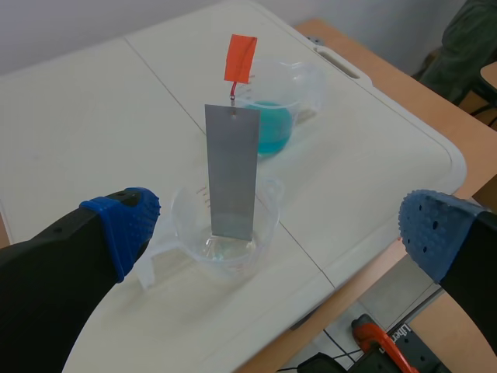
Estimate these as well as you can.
Q1. What's the camera depth reading for the metal plate at (x=231, y=175)? (Unit: mm)
A1. 274

Q2. Compare the depth of pixel (x=481, y=62) and pixel (x=166, y=133); which is closer to the camera?
A2. pixel (x=166, y=133)

Q3. Tell me by how much pixel (x=305, y=321) is farther from the camera than pixel (x=171, y=283). (Unit: mm)
A3. 166

Q4. How far off is pixel (x=213, y=41) from whoever took this picture? (Unit: mm)
A4. 536

